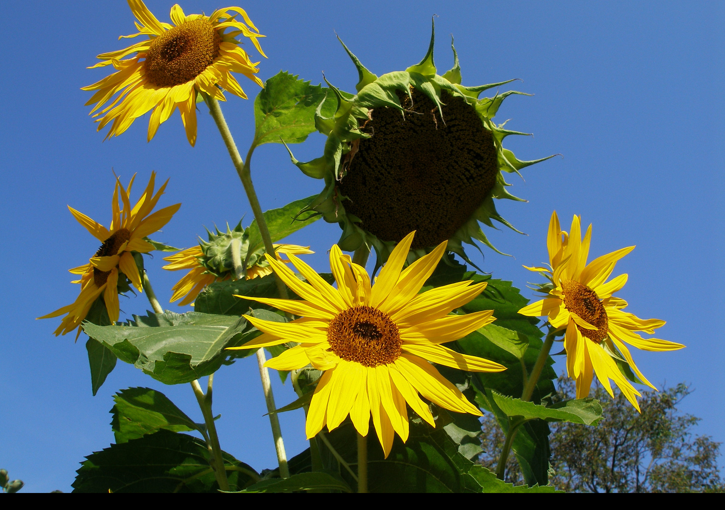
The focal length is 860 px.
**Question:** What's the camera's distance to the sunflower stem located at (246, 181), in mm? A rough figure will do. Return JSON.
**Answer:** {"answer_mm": 649}

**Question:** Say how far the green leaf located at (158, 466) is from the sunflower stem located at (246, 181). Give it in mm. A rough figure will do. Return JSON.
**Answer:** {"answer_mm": 233}

